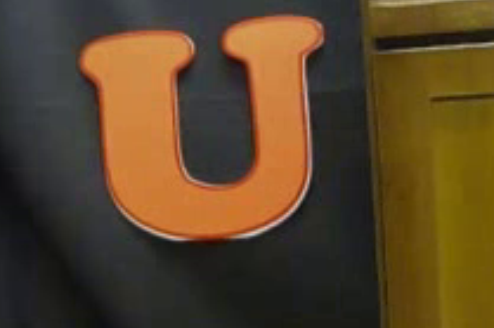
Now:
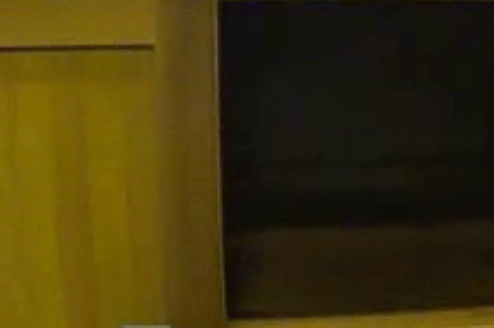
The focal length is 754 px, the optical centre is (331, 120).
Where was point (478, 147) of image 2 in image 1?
out of view
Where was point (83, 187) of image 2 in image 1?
out of view
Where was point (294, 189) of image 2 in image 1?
out of view
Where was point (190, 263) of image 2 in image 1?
out of view
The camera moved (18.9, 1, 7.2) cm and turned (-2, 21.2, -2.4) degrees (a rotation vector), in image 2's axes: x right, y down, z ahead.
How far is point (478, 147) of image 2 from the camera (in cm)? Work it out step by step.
Same point in image 1: out of view, so can't triangulate
Estimated depth ≈ 74.6 cm
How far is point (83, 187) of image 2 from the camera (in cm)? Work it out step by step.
Same point in image 1: out of view, so can't triangulate
Estimated depth ≈ 36.7 cm
